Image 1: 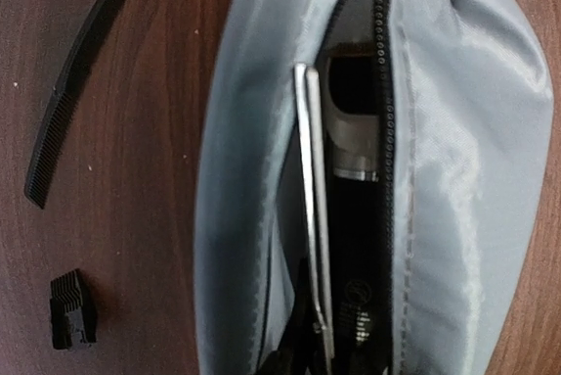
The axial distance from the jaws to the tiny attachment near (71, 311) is 7 cm.
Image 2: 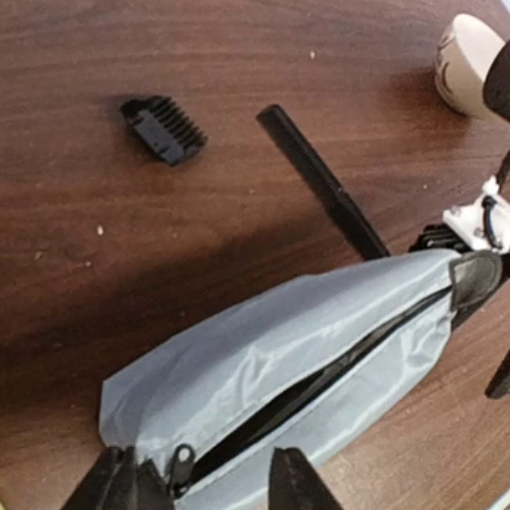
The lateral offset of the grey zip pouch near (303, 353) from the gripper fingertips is 4 cm to the right.
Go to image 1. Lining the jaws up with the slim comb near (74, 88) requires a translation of 15 cm to the left and 8 cm up.
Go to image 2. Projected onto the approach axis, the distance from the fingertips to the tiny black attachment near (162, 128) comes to 24 cm.
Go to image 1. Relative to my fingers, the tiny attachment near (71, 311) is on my left.
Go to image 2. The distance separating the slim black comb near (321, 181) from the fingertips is 29 cm.
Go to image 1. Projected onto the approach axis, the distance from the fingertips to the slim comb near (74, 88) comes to 11 cm.
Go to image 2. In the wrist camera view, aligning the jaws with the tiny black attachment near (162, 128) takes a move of 3 cm to the left and 1 cm up.
